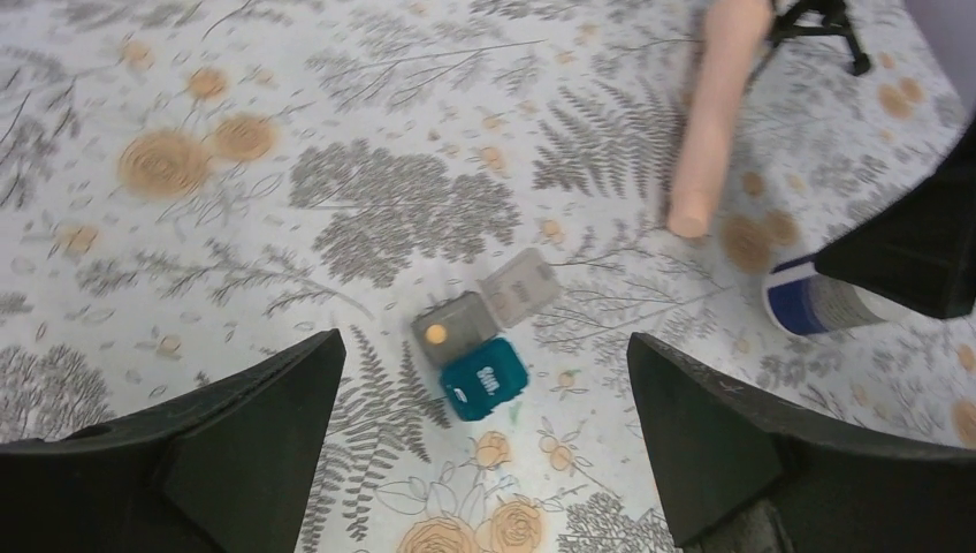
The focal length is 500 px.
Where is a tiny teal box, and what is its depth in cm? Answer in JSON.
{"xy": [482, 380], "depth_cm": 23.9}
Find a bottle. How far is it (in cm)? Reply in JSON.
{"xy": [815, 304], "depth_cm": 30.1}
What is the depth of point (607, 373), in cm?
28.7
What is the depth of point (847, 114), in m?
0.446
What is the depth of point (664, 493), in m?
0.121
